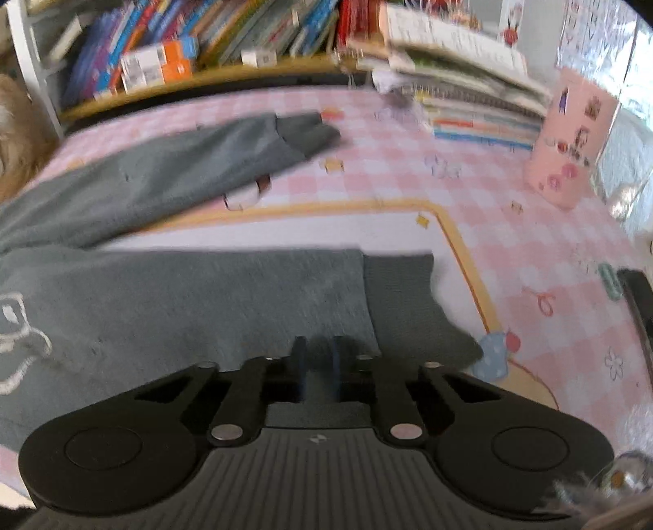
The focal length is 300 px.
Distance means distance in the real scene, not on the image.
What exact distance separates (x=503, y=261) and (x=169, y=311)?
251 millimetres

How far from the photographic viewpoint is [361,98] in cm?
42.6

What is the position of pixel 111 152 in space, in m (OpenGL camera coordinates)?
(-0.303, 0.176, -0.353)

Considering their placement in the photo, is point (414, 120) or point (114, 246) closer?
point (114, 246)

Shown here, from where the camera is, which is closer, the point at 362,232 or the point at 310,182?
the point at 362,232

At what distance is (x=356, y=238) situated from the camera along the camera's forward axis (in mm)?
236

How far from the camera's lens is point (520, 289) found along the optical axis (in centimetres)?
20.4

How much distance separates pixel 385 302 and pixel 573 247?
0.812 feet

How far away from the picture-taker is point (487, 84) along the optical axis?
0.981ft

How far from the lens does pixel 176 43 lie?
37.9 centimetres

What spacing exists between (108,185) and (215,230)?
17.5 cm

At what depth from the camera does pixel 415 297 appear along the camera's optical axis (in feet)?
0.54

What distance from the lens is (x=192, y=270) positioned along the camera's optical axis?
0.562 feet

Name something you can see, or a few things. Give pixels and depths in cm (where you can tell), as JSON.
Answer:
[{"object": "trousers", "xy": [183, 309], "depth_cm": 15.8}, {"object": "pink box", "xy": [571, 138]}]

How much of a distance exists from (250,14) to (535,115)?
1.657ft

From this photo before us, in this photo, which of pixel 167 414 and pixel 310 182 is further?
pixel 310 182

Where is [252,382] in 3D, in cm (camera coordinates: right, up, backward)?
(-1.7, -3.0, -7.8)

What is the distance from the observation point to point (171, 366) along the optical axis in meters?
0.14
